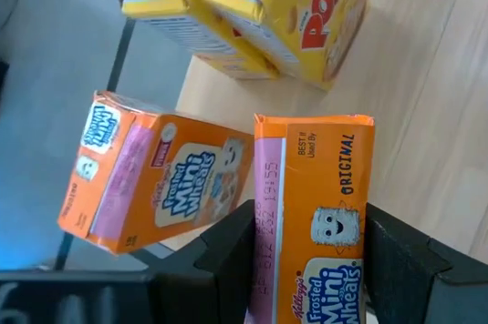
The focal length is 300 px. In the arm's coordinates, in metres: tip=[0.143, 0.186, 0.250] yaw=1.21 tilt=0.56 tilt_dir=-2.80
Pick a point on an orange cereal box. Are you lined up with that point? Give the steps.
Orange cereal box: pixel (316, 179)
Spot straight below the gripper: (309, 214)
Gap right in the picture ≈ 0.011 m
Gap up in the picture ≈ 0.011 m
Picture right, in the arm's axes = (cos(yaw), sin(yaw)) = (cos(1.21), sin(1.21)) = (0.353, 0.936)
Picture up, in the arm's axes = (-sin(yaw), cos(yaw)) = (-0.936, 0.353)
Move = gap right · picture right + gap up · picture up = 0.011 · (0.353, 0.936) + 0.011 · (-0.936, 0.353) = (-0.006, 0.014) m
Goal = tip + move = (0.143, 0.186) + (-0.006, 0.014) = (0.137, 0.200) m
Distance to move = √((-0.006)² + 0.014²) = 0.015 m
Lined up (within 0.02 m)? 0.015 < 0.02, so yes
